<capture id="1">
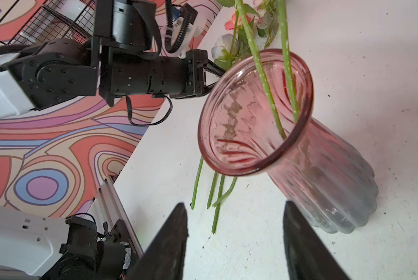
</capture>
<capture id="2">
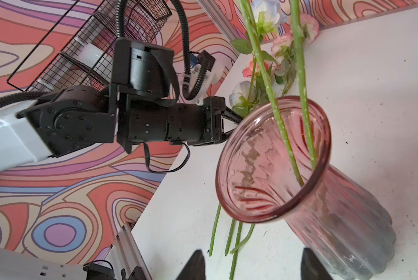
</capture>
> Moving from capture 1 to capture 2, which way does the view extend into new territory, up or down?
up
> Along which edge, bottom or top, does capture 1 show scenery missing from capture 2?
bottom
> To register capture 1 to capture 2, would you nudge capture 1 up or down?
down
